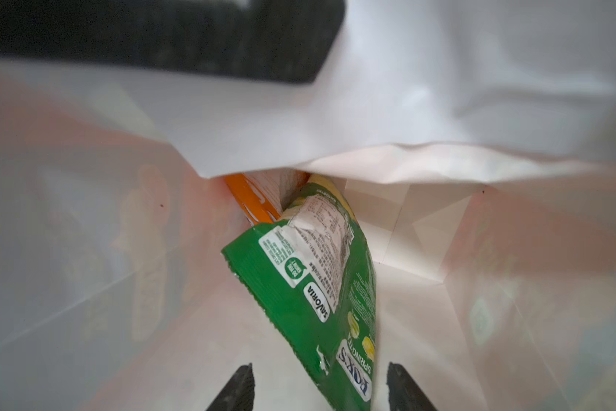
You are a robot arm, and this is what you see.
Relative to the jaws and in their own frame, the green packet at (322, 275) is 0.0 centimeters left, 1.1 centimeters up and 4.5 centimeters forward.
